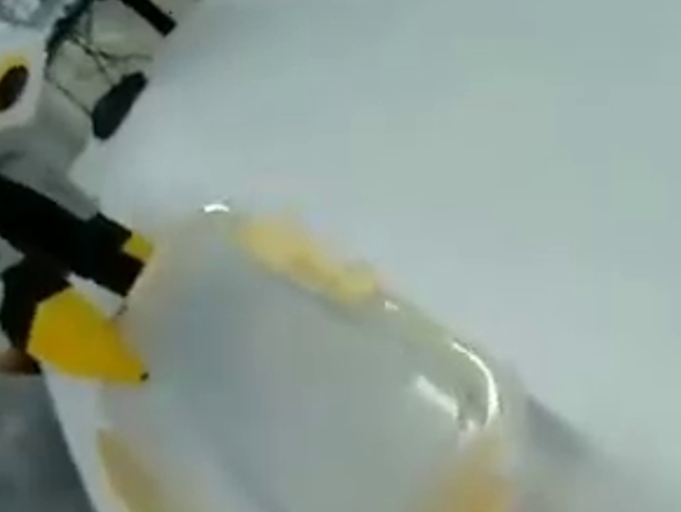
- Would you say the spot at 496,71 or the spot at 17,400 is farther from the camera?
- The spot at 17,400
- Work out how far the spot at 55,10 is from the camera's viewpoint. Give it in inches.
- 23.9 inches
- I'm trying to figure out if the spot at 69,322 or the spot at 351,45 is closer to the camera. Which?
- The spot at 69,322
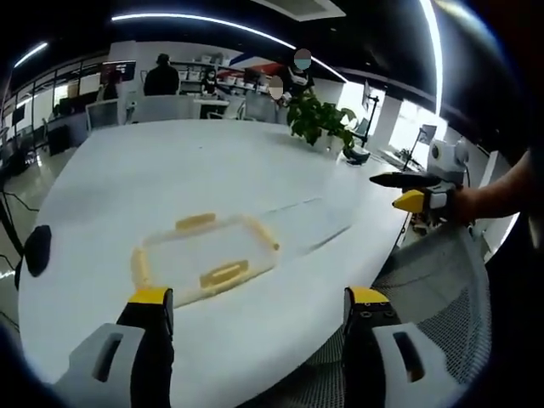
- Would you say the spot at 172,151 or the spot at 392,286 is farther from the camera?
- The spot at 172,151
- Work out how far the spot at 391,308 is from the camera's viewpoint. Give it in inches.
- 2.8 inches
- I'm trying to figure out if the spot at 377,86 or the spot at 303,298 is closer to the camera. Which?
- The spot at 303,298
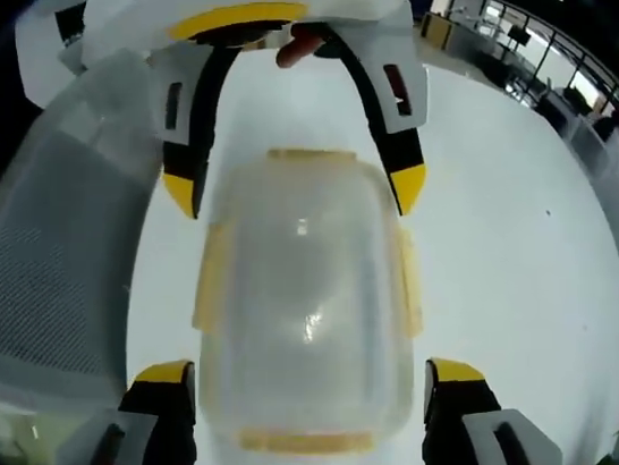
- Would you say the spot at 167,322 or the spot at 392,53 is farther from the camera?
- The spot at 167,322
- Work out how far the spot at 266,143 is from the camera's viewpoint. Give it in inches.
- 10.7 inches
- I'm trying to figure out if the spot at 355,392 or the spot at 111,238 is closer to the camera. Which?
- The spot at 355,392
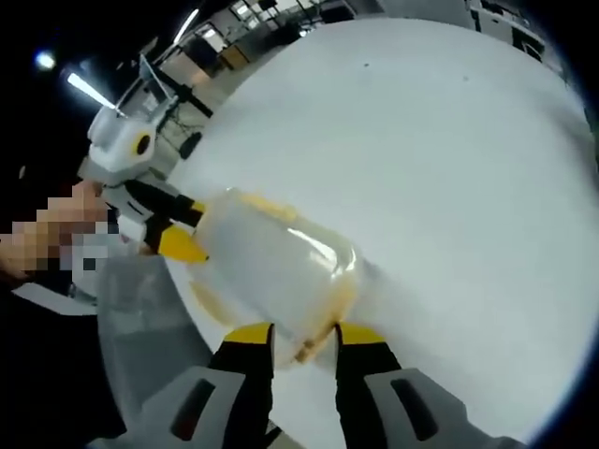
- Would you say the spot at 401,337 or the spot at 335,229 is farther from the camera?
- The spot at 335,229
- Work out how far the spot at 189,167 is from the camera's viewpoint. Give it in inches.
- 18.5 inches
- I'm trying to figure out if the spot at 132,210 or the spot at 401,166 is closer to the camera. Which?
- The spot at 132,210
